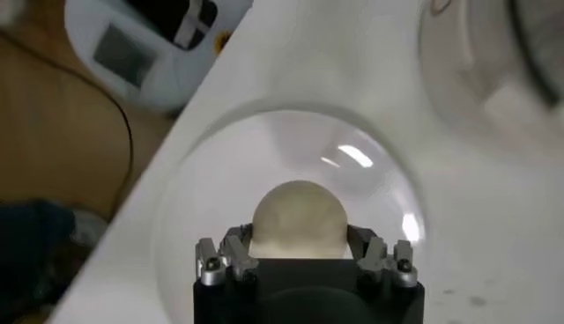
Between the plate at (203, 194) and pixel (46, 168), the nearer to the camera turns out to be the plate at (203, 194).
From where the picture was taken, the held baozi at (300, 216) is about 8.7 inches away.
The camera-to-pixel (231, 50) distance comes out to 14.1 inches.
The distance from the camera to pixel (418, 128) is 14.7 inches.
